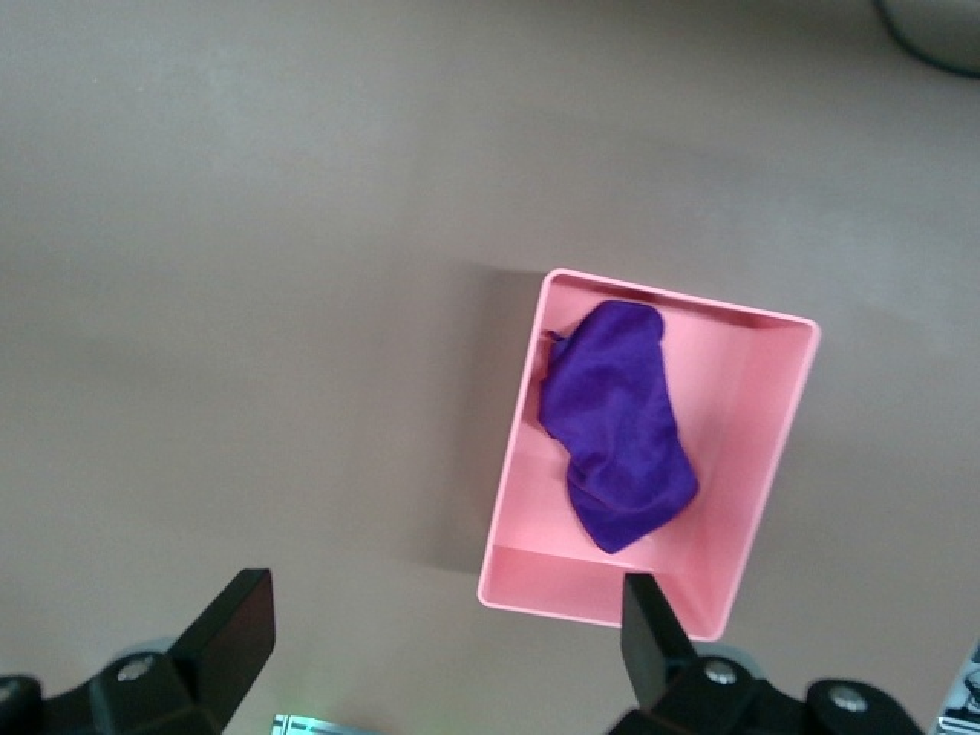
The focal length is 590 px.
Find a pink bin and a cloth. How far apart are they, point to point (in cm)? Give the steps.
Pink bin: pixel (737, 360), depth ≈ 61.0 cm
Cloth: pixel (607, 409), depth ≈ 59.1 cm
Offset across the image ≈ 14.7 cm
Depth offset = 61.0 - 59.1 = 1.9 cm
Distance = sqrt(offset across the image^2 + depth offset^2) = sqrt(14.7^2 + 1.9^2) = 14.8 cm
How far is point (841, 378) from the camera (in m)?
0.616
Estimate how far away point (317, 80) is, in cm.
54.3
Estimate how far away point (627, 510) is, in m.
0.611
